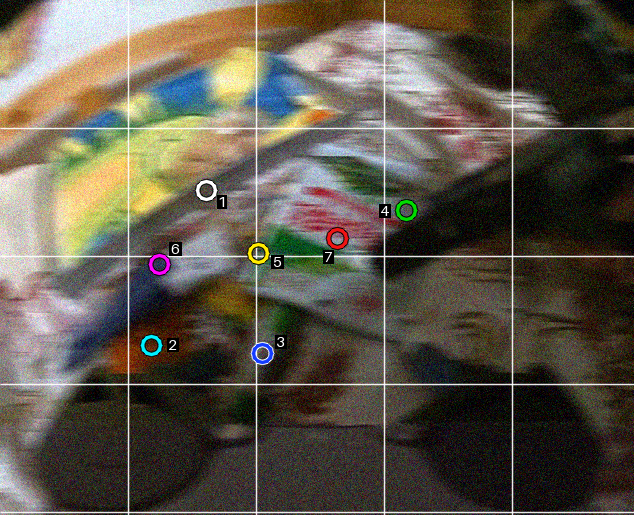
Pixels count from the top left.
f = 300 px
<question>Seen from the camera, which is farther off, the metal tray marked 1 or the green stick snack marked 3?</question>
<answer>the metal tray</answer>
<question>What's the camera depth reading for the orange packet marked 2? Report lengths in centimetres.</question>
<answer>about 14.8 centimetres</answer>
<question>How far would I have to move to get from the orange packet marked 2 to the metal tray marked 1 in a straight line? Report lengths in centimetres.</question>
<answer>about 13.7 centimetres</answer>
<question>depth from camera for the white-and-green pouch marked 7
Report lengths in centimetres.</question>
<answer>about 18.0 centimetres</answer>
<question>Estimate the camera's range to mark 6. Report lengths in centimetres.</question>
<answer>about 15.9 centimetres</answer>
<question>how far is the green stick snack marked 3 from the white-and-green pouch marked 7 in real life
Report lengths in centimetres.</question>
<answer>about 8.2 centimetres</answer>
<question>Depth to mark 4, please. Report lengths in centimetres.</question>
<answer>about 19.7 centimetres</answer>
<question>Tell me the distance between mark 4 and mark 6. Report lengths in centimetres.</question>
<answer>about 16.7 centimetres</answer>
